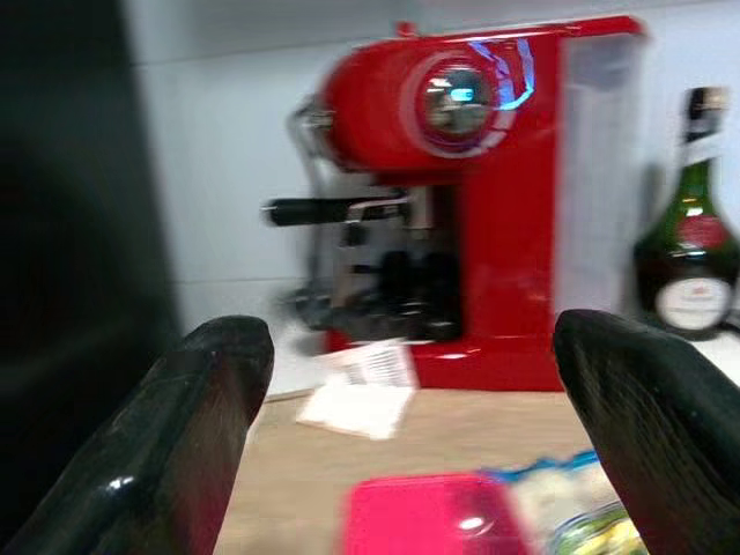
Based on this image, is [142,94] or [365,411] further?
[142,94]

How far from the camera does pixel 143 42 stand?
21.46 inches

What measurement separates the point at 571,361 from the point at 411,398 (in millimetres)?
289

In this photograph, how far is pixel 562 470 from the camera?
0.225m

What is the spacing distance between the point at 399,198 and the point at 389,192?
2.9 centimetres

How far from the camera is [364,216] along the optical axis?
0.395 m

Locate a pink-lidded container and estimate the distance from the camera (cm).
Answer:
[433,513], 17.5 cm

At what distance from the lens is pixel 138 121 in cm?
53.1

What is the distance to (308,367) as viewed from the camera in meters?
0.420

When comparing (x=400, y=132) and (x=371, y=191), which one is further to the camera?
(x=371, y=191)

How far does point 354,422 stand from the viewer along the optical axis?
340 millimetres

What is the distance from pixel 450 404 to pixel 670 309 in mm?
252

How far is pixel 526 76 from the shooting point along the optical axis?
0.319 metres

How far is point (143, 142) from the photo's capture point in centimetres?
54.3

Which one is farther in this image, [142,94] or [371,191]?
[142,94]

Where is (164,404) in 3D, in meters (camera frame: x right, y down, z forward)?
(-0.028, 0.017, 0.063)

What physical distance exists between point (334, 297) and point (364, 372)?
7.4 cm

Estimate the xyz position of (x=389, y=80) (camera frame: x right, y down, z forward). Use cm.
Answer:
(1.1, -13.8, 33.0)
